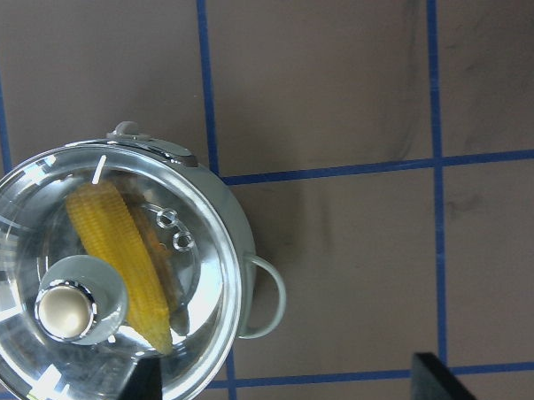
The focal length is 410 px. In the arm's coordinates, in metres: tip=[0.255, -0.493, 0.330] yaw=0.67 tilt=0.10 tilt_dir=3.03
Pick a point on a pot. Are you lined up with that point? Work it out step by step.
Pot: at (62, 320)
Going straight down, the gripper lands at: (282, 276)
Offset right in the image ≈ -0.154 m
Offset up in the image ≈ -0.017 m
Image right, in the arm's axes = (cos(yaw), sin(yaw)) = (cos(0.67), sin(0.67)) = (0.784, 0.621)
Image up, in the arm's axes = (-sin(yaw), cos(yaw)) = (-0.621, 0.784)
Move = offset right × image right + offset up × image up = -0.154 × (0.784, 0.621) + (-0.017) × (-0.621, 0.784) = (-0.110, -0.109) m
Goal = tip + move = (0.255, -0.493) + (-0.110, -0.109) = (0.145, -0.602) m
Distance to move = √((-0.110)² + (-0.109)²) = 0.155 m
Lined up (within 0.02 m)? 0.155 ≥ 0.02, so no
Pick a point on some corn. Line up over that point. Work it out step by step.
Corn: at (102, 220)
Going straight down, the gripper lands at: (282, 276)
Offset right in the image ≈ -0.166 m
Offset up in the image ≈ 0.048 m
Image right, in the arm's axes = (cos(yaw), sin(yaw)) = (cos(0.67), sin(0.67)) = (0.784, 0.621)
Image up, in the arm's axes = (-sin(yaw), cos(yaw)) = (-0.621, 0.784)
Move = offset right × image right + offset up × image up = -0.166 × (0.784, 0.621) + 0.048 × (-0.621, 0.784) = (-0.160, -0.065) m
Goal = tip + move = (0.255, -0.493) + (-0.160, -0.065) = (0.095, -0.558) m
Distance to move = √((-0.160)² + (-0.065)²) = 0.173 m
Lined up to begin with (within 0.02 m)? 0.173 ≥ 0.02, so no
